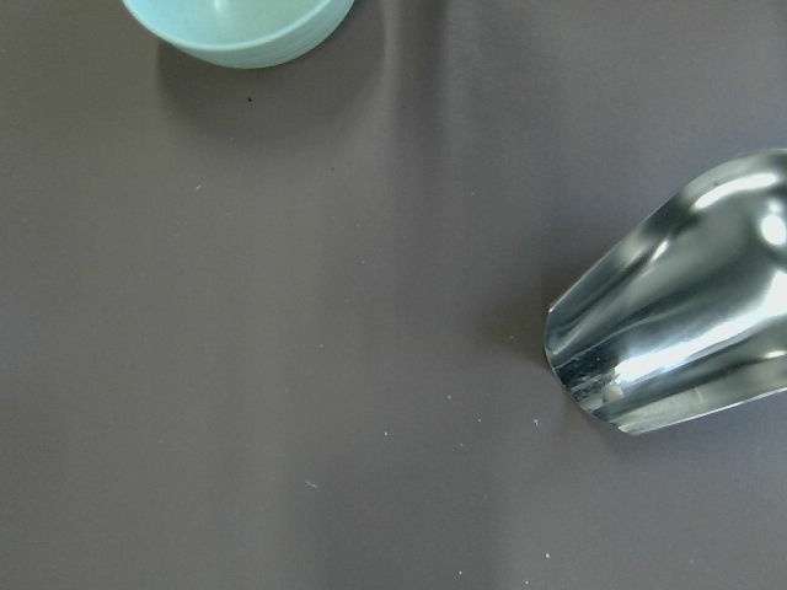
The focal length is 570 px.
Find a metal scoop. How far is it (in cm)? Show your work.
Location: (668, 334)
Edges: (654, 213), (714, 411)
Size in the image = √((714 - 654)² + (411 - 213)²) = 207 px
Real size ≈ 9.4 cm
Depth = focal length × real size / size in the image = 570 × 9.4 / 207 = 25.9 cm
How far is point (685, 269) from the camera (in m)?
0.260
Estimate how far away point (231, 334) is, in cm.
31.1
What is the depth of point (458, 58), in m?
0.310
